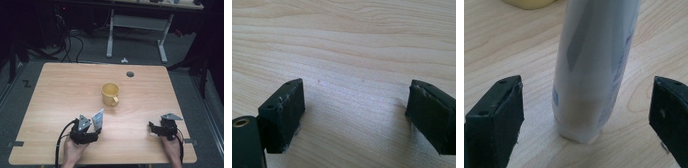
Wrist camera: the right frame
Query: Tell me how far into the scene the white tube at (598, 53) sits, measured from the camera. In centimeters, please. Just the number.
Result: 9.5
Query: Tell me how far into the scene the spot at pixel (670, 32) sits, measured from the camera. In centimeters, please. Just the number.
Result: 22.9
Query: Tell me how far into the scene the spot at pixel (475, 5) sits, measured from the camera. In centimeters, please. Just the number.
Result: 22.9
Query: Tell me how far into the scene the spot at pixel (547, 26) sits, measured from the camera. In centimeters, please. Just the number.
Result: 21.9
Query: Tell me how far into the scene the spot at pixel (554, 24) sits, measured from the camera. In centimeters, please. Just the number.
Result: 22.2
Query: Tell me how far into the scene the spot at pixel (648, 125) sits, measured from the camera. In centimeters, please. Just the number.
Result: 16.9
